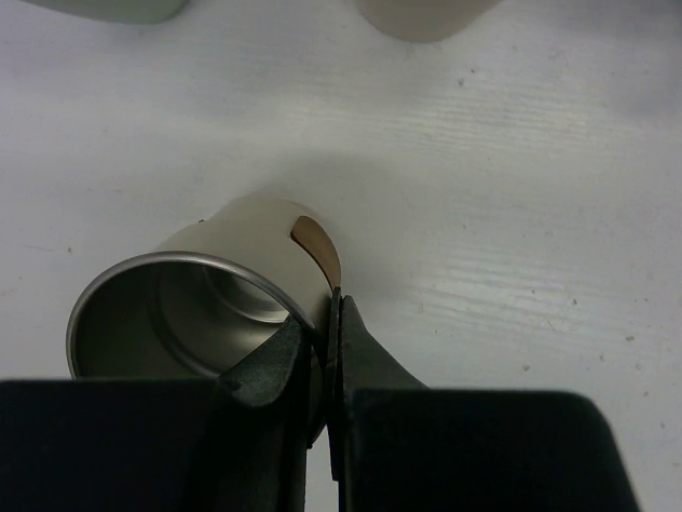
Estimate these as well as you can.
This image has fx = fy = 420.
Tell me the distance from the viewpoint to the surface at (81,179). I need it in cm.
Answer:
21.4 cm
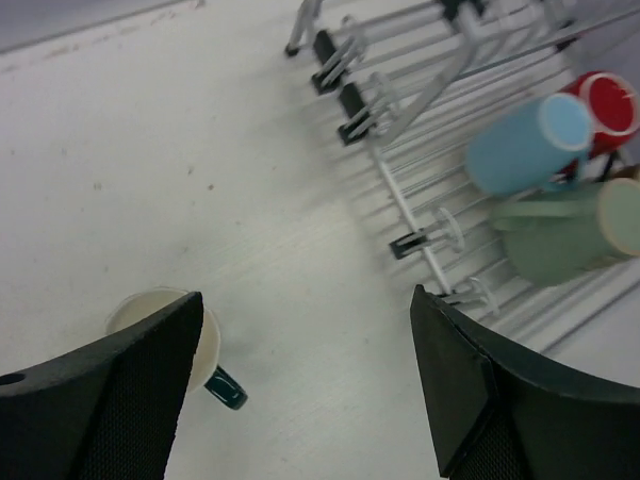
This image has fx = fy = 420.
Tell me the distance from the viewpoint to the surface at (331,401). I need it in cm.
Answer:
42.9 cm
